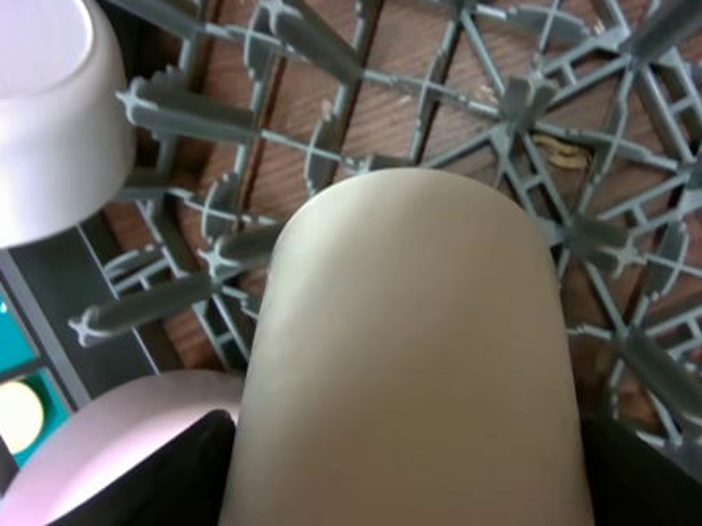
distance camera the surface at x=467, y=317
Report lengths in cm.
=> 7.7 centimetres
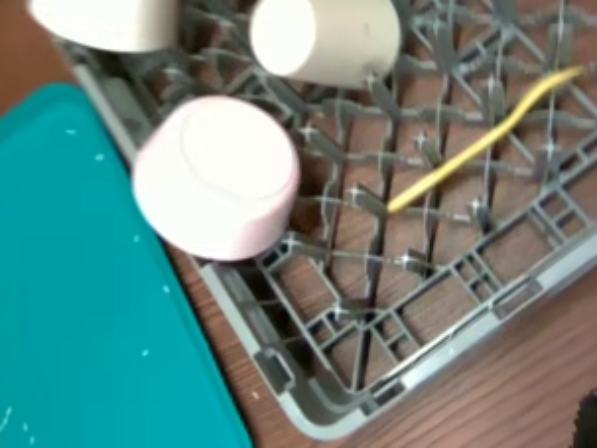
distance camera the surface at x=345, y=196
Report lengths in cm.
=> 50.1 centimetres
